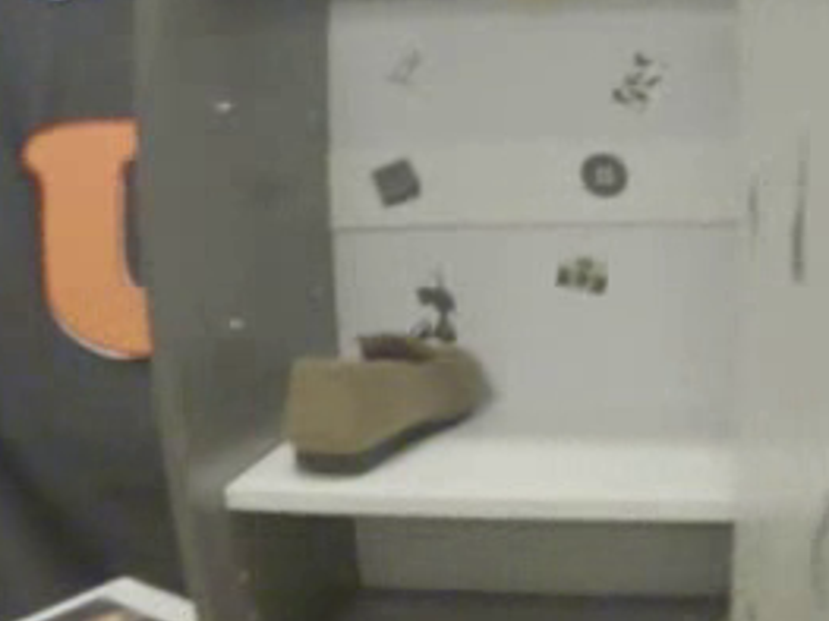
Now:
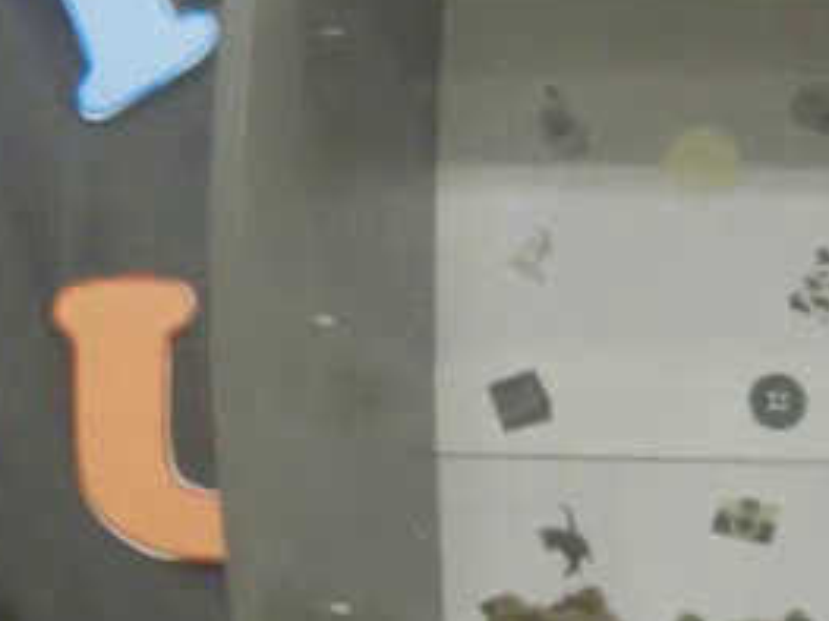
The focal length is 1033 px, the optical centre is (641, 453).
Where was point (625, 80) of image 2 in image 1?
out of view
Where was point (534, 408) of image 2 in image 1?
[407, 188]
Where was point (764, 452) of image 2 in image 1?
[595, 217]
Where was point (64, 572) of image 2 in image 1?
[31, 380]
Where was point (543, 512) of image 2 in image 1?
[418, 273]
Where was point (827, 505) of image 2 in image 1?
[646, 260]
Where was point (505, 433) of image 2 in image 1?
[385, 209]
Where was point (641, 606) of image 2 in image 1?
[494, 347]
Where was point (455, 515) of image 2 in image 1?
[346, 278]
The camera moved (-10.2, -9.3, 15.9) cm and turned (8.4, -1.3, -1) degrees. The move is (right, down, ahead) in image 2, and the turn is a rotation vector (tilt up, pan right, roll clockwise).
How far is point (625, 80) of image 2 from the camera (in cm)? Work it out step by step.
Match in image 1: out of view, so can't triangulate
Estimated depth ≈ 67.1 cm
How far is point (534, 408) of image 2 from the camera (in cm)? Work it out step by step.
Match in image 1: (407, 188)
Lens distortion: too large to triangulate
Estimated depth ≈ 70.0 cm
